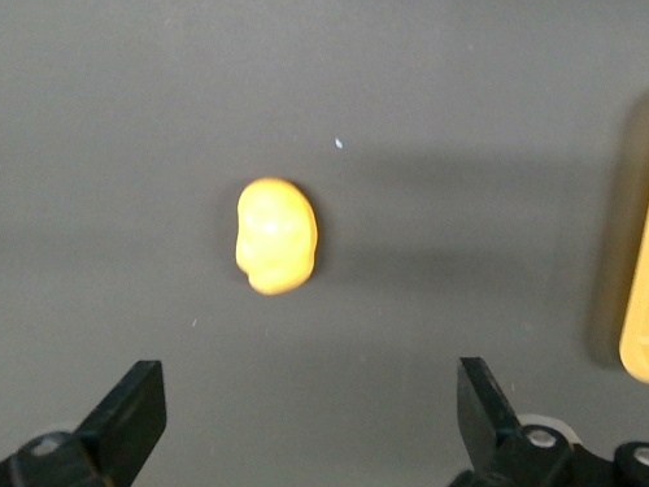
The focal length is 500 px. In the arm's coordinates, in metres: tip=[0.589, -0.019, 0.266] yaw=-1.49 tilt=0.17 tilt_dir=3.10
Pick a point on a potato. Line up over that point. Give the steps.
Potato: at (275, 235)
Spot straight below the gripper: (338, 194)
Gap right in the picture ≈ -0.047 m
Gap up in the picture ≈ -0.020 m
Picture right, in the arm's axes = (cos(yaw), sin(yaw)) = (cos(-1.49), sin(-1.49)) = (0.081, -0.997)
Picture up, in the arm's axes = (-sin(yaw), cos(yaw)) = (0.997, 0.081)
Move = gap right × picture right + gap up × picture up = -0.047 × (0.081, -0.997) + (-0.020) × (0.997, 0.081) = (-0.024, 0.045) m
New position = tip + move = (0.589, -0.019) + (-0.024, 0.045) = (0.565, 0.026) m
Length of the move = √((-0.024)² + 0.045²) = 0.051 m
Lined up to begin with (within 0.02 m)? 0.051 ≥ 0.02, so no
